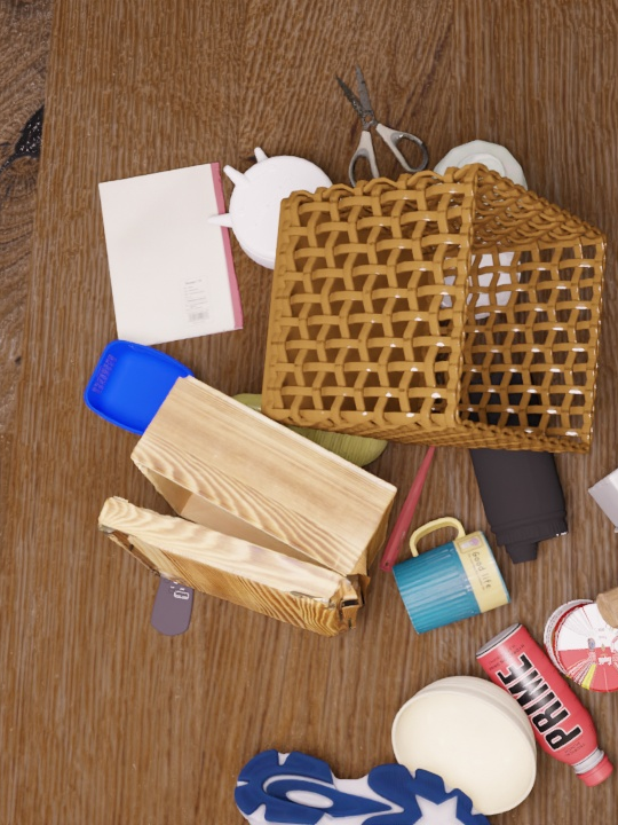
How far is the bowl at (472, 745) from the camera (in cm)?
109.8
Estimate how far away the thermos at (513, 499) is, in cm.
113.8
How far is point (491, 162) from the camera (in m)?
1.17
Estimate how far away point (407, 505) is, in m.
1.17
